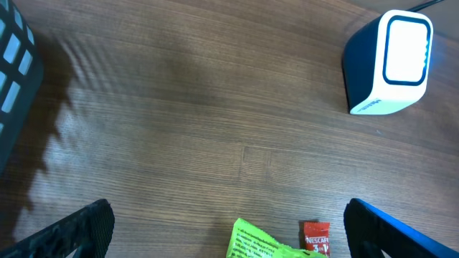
Q1. For an observer opposite the camera and looking at it, does the green packet located at 252,244 appear to the right of the white barcode scanner located at 386,56?
A1. yes

Q2. If this photo were flipped top to bottom, would the red sachet located at 316,228 appear to the right or left of the white barcode scanner located at 386,56?
A2. left

Q3. Sliding a ruler held flat across the picture from its top edge downward, which of the white barcode scanner located at 386,56 or the green packet located at 252,244 does the ruler reach first?
A3. the white barcode scanner

